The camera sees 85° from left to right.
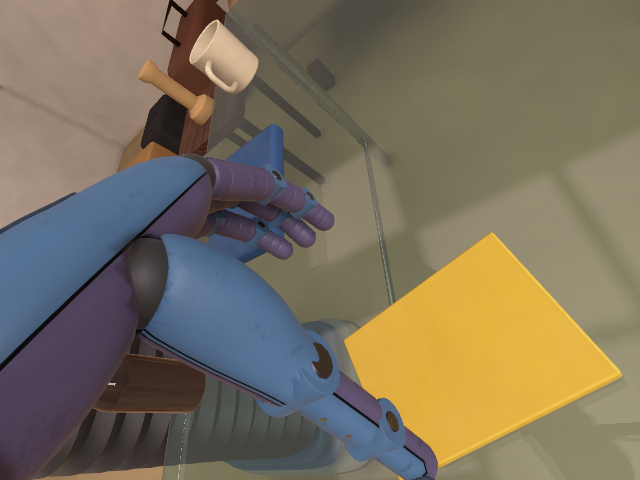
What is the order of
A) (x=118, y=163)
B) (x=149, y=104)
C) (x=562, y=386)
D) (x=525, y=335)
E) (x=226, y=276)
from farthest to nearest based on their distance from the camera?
(x=118, y=163) > (x=149, y=104) > (x=525, y=335) > (x=562, y=386) > (x=226, y=276)

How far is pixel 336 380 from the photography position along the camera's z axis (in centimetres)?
11.0

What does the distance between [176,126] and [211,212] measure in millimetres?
3069

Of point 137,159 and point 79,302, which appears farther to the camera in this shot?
point 137,159

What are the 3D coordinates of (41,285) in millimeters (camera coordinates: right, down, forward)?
(-49, 8, 62)

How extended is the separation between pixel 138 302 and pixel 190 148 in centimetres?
146.1

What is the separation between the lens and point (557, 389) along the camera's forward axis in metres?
0.20

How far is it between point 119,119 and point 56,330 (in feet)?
15.44

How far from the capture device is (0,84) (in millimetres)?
3524

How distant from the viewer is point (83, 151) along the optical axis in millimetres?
3948

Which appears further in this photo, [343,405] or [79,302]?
[343,405]

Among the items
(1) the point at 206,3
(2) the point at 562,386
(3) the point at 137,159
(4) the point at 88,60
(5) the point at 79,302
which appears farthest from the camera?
(4) the point at 88,60

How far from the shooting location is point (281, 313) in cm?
9.8

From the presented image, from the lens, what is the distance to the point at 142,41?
3.24 metres

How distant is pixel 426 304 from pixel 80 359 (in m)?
0.24

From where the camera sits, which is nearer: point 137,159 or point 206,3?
point 137,159

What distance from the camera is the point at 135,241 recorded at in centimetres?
8.2

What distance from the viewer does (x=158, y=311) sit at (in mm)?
80

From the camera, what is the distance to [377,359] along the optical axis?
0.28m

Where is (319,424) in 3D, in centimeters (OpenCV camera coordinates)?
(0.0, 6.0, 11.4)

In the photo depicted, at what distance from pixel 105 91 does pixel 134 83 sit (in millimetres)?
343

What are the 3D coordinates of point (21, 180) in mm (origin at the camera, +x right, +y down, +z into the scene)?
(-2859, -570, 3370)

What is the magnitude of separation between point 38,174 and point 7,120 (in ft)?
1.95
